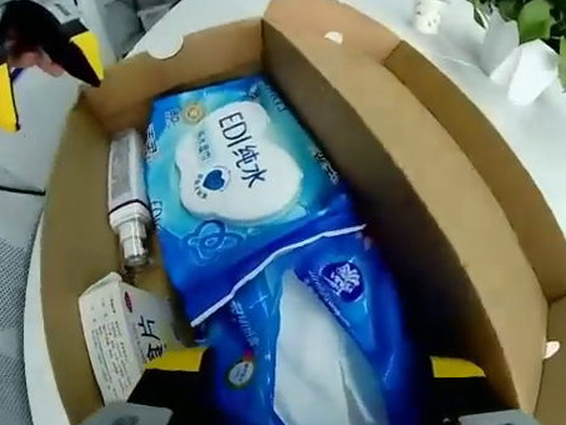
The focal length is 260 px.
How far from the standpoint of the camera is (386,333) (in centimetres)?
9.4

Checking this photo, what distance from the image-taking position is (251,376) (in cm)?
9.1

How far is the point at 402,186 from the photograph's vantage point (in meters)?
0.098

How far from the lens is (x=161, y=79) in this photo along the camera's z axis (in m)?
0.173

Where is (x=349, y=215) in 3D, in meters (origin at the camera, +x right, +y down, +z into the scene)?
(0.032, 0.001, 0.124)

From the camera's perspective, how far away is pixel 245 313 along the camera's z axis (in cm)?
10.6

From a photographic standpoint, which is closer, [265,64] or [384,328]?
[384,328]

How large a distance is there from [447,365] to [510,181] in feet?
0.496

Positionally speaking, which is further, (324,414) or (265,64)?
(265,64)

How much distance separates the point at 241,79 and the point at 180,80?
50mm

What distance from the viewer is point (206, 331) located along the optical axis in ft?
0.368

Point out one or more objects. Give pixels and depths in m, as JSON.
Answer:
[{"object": "blue-and-white soft tissue pack", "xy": [316, 383], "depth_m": 0.088}, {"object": "flat blue wet-wipe pack", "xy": [223, 176], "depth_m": 0.153}]

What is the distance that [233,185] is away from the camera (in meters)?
0.149

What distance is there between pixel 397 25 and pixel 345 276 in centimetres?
49.3

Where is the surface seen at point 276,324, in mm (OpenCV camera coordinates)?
(-3, 45, 101)

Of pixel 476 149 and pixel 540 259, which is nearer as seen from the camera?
pixel 540 259

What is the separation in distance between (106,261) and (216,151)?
10.4cm

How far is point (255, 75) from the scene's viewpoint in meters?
0.199
